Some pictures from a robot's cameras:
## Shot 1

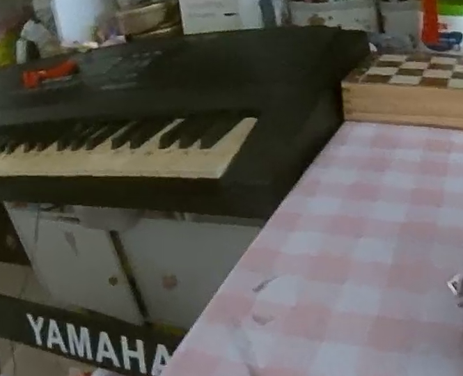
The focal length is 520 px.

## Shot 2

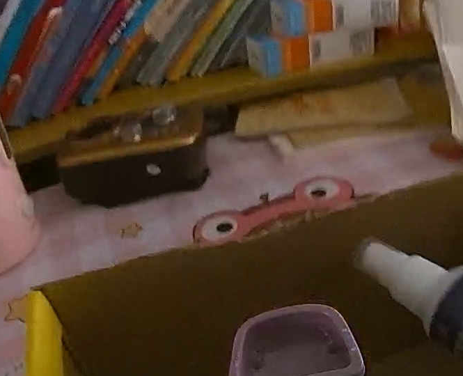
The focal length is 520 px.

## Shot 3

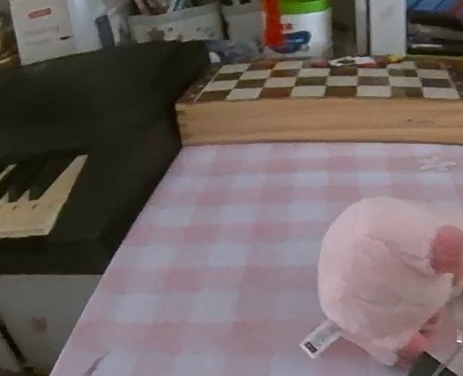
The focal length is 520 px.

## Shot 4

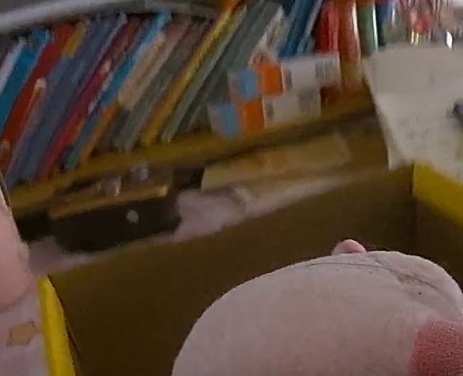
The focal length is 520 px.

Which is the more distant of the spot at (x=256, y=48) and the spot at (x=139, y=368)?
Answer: spot at (x=256, y=48)
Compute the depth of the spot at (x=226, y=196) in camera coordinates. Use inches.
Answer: 23.5
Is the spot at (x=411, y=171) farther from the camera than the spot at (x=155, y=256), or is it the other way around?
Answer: spot at (x=411, y=171)
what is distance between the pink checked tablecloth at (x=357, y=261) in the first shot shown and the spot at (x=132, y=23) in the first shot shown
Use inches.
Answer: 30.6
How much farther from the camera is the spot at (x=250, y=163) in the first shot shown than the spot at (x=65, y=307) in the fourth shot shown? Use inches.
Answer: 8.6
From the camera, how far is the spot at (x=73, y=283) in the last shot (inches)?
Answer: 10.3
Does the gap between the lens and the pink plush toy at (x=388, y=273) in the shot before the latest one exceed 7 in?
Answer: yes
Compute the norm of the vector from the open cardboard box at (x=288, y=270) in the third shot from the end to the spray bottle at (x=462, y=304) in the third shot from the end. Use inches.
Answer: 3.2
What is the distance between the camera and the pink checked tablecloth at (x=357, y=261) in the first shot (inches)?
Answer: 13.5
